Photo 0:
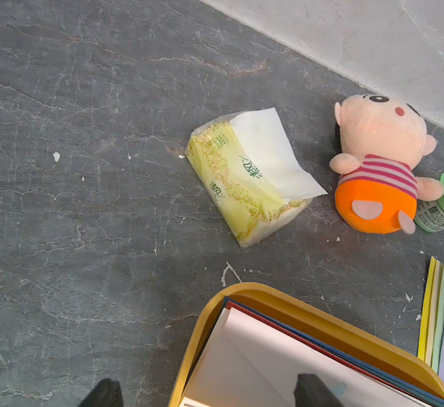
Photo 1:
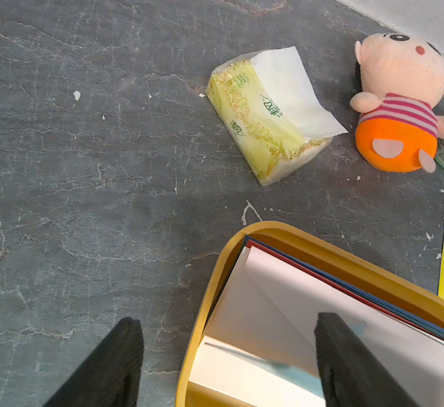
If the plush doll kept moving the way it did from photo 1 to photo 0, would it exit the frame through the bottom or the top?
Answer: the bottom
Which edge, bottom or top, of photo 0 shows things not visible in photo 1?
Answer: top
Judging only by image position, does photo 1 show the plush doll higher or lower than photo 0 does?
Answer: higher
